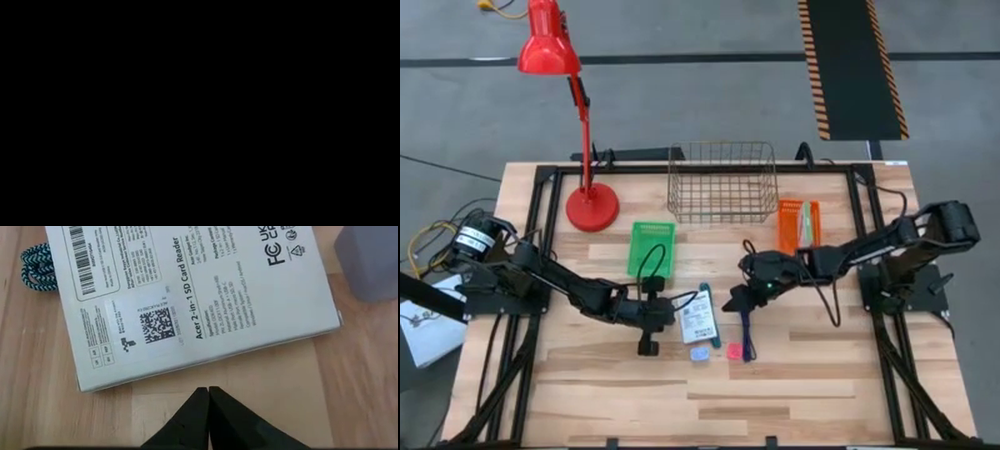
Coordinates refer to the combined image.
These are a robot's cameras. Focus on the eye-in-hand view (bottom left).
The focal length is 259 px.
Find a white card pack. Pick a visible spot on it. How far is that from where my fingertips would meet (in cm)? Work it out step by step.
Where the fingertips would meet: pixel (210, 398), depth ≈ 11.0 cm
White card pack: pixel (192, 290), depth ≈ 11.0 cm
Forward = object depth − fingertip depth = 11.0 − 11.0 = 0.0 cm
Right of the fingertips ≈ -0.7 cm
Down from the fingertips ≈ -4.6 cm
Total distance = √(forward² + right² + down²) = √(0.0² + (-0.7)² + (-4.6)²) = 4.7 cm
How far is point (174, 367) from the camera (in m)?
0.11
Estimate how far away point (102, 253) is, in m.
0.11
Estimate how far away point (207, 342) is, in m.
0.11
